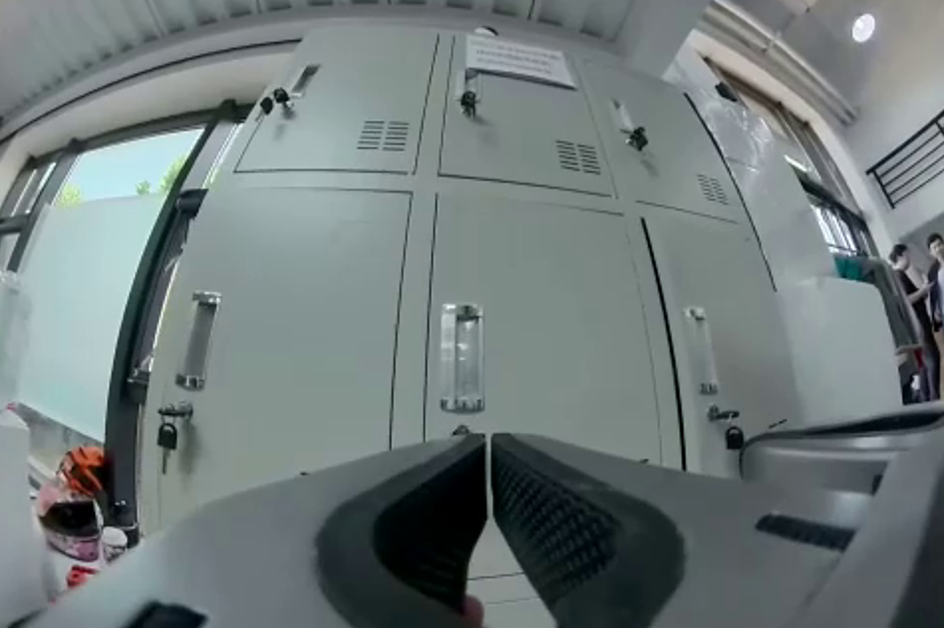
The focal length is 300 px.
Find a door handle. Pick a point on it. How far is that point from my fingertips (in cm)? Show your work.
Where the fingertips would meet: at (507, 428), depth ≈ 11.0 cm
Door handle: at (458, 356), depth ≈ 28.6 cm
Forward = object depth - fingertip depth = 28.6 - 11.0 = 17.6 cm
Right of the fingertips ≈ -3.6 cm
Down from the fingertips ≈ 1.1 cm
Total distance = √(forward² + right² + down²) = √(17.6² + (-3.6)² + 1.1²) = 18.0 cm
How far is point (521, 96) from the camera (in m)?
0.454
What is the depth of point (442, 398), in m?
0.269
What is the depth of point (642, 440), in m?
0.283
